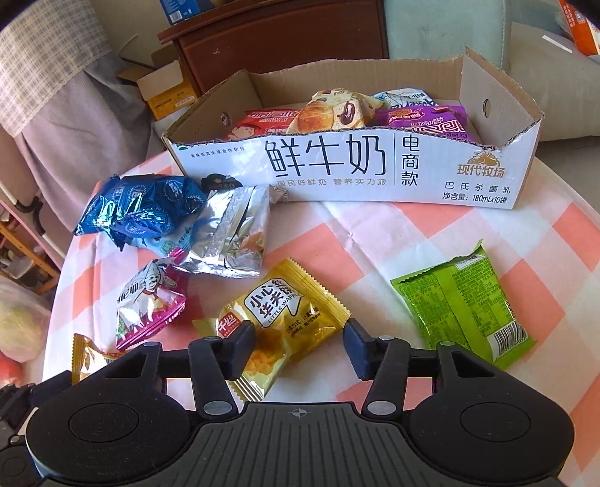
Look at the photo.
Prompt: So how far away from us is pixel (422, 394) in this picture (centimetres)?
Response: Pixel (422, 394) has a depth from the camera of 13.3 centimetres.

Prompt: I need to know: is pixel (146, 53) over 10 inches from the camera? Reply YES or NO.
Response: YES

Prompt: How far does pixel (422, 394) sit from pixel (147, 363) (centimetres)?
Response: The straight-line distance between pixel (147, 363) and pixel (422, 394) is 13.7 centimetres.

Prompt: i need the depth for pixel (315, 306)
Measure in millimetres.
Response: Seen from the camera, pixel (315, 306) lies at a depth of 153 millimetres.

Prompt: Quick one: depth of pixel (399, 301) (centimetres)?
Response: In this image, the depth of pixel (399, 301) is roughly 16.6 centimetres.

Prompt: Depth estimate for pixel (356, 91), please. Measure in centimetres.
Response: Pixel (356, 91) appears at a camera distance of 30.1 centimetres.

